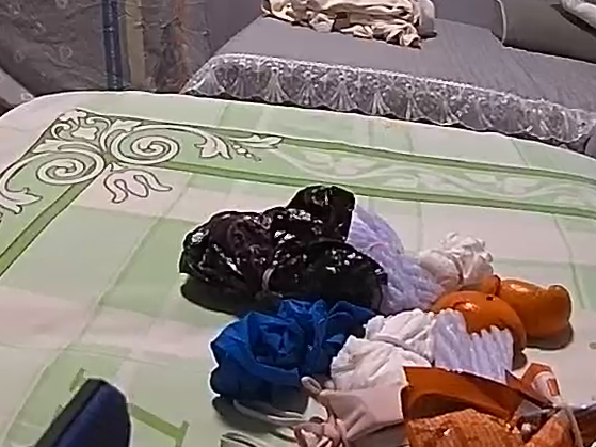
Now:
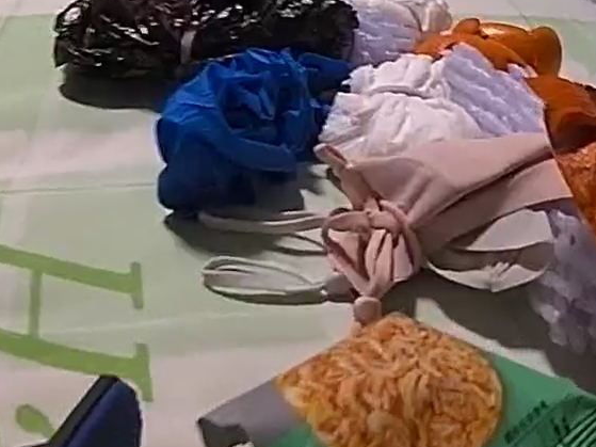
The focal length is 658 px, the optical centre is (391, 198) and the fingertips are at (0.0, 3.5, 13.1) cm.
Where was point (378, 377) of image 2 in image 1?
out of view
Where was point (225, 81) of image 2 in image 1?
[258, 325]
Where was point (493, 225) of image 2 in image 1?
out of view
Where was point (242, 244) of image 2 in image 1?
[253, 426]
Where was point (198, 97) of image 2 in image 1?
[238, 333]
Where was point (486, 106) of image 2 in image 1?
[447, 361]
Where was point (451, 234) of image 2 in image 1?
out of view
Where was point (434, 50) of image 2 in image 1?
[441, 307]
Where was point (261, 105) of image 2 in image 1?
[281, 343]
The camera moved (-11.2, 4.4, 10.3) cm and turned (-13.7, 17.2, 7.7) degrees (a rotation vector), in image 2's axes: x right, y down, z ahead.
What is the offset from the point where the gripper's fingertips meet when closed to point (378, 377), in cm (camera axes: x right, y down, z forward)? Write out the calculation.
In image 1: out of view, so can't triangulate
Estimated depth ≈ 12.8 cm
Right of the camera = (x − centre x) × depth ÷ focal length = (378 − 391) × 12.8 ÷ 658 = -0.3 cm
Down from the camera = (y − centre y) × depth ÷ focal length = (377 − 198) × 12.8 ÷ 658 = 3.5 cm
Offset = (right, down, depth) − fingertips = (-0.3, 3.5, 12.8) − (0.0, 3.5, 13.1) = (-0.3, 0.0, -0.3) cm
If I closed now, would that point be between the fingertips? yes
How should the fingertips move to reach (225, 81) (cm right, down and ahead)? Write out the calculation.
In image 1: (258, 325)
Lens distortion: small
Corrected for the turn = (258, 325) rotated by (13.7, -17.2, -7.7) degrees = (47, 203)
Shift in x = 47 − 225 = -178 px
Pixels from centre = 47 − 391 = -344 px
Depth = (focal length × move right − pixels from centre × move ahead) ÷ shift = (658 × (-11.2) − (-344) × 10.3) ÷ (-178) = (-7369.6 − (-3543.2)) ÷ (-178) = -3826.4 ÷ (-178) = 21.5 cm
Right of the camera ≈ -5.6 cm
Down from the camera ≈ -4.0 cm
Offset = (right, down, depth) − fingertips = (-5.6, -4.0, 21.5) − (0.0, 3.5, 13.1) = (-5.6, -7.5, 8.4) cm
If I closed now, would that point be between the fingertips? no
